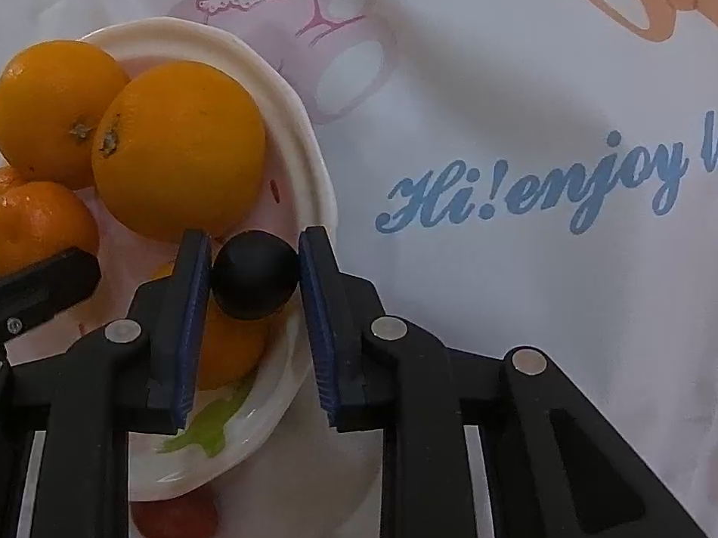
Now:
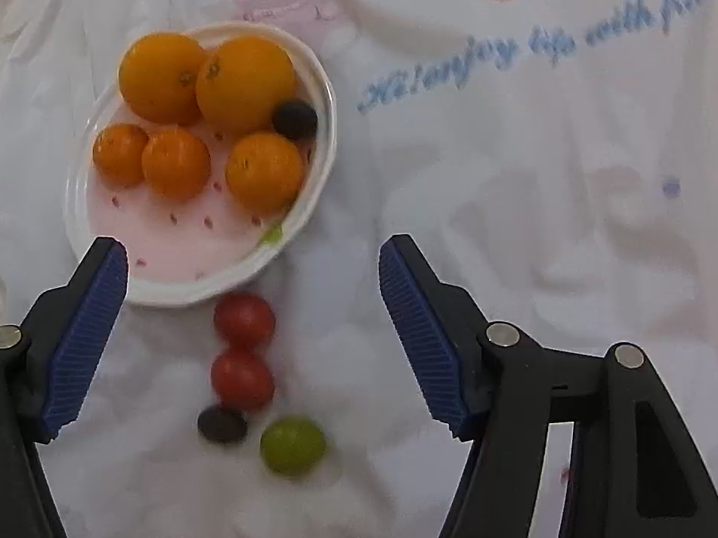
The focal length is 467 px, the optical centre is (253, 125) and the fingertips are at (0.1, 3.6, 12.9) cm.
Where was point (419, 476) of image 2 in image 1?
out of view
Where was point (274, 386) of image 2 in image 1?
out of view
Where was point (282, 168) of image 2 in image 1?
[226, 340]
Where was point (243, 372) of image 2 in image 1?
out of view
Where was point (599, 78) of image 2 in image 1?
out of view
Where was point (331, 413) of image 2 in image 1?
out of view
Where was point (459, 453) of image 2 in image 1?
out of view
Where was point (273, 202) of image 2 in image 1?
[211, 378]
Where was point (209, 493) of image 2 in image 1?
out of view
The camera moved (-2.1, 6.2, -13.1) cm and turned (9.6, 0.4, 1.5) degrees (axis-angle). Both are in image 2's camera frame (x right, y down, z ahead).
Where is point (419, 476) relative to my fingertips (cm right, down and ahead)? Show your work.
Match in image 1: out of view, so can't triangulate
Depth by eye ≈ 14.6 cm
Right of the camera ≈ 7.0 cm
Down from the camera ≈ 14.8 cm
From the fingertips = (right, down, depth) − fingertips = (7.0, 14.8, 14.6) − (0.1, 3.6, 12.9) = (6.9, 11.2, 1.7) cm
Would closing now pinch that exact spot? no
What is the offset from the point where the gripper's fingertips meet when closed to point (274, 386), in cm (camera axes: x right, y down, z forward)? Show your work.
Match in image 1: out of view, so can't triangulate
Depth by eye ≈ 21.0 cm
Right of the camera ≈ 1.1 cm
Down from the camera ≈ 13.2 cm
From the fingertips = (right, down, depth) − fingertips = (1.1, 13.2, 21.0) − (0.1, 3.6, 12.9) = (1.0, 9.6, 8.1) cm
Would closing now pinch that exact spot? no
